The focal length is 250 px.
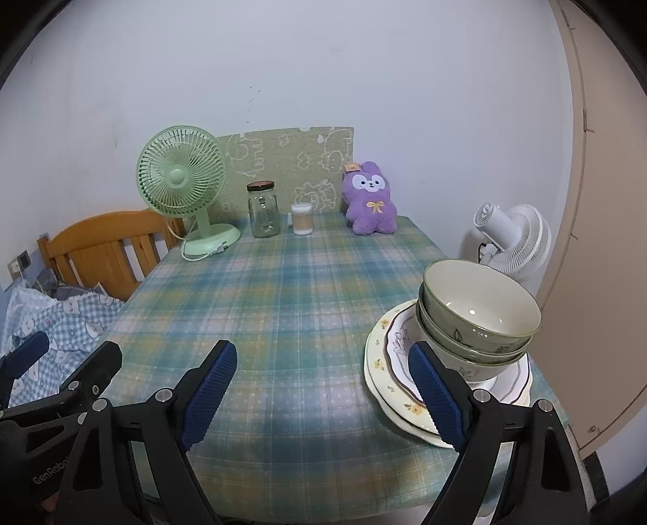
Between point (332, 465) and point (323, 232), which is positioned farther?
point (323, 232)

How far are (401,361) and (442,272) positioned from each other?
99 mm

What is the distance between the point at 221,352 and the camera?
9.8cm

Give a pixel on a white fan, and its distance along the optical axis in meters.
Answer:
(514, 238), 0.602 meters

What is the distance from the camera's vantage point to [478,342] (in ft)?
0.504

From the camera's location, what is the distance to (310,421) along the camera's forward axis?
8.95 inches

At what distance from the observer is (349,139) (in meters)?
0.637

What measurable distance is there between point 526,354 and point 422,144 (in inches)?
26.30

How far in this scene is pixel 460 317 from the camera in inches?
6.23

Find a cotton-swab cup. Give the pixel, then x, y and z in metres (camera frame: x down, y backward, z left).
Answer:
[302,219], at (-0.145, -0.618, 0.048)

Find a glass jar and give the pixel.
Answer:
(264, 210)

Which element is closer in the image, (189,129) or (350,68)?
(189,129)

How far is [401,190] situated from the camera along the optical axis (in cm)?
72.4

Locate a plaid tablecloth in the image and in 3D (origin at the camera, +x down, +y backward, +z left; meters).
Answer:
[291,291], at (0.025, -0.430, 0.052)

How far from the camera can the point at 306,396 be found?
255mm

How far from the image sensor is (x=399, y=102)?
574 mm

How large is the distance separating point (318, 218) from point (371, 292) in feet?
1.244

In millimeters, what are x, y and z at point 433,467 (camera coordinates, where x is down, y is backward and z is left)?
(182, -169, -107)

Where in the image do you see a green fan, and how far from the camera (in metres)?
(182, 186), 0.442 metres

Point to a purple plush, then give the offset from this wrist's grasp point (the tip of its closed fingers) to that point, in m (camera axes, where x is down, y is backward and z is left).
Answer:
(369,198), offset (-0.237, -0.479, -0.121)

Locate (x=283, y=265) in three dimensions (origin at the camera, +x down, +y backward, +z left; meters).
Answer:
(-0.023, -0.506, 0.079)

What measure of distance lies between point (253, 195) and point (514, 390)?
62.7 cm

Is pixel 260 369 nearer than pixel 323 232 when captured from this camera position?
Yes
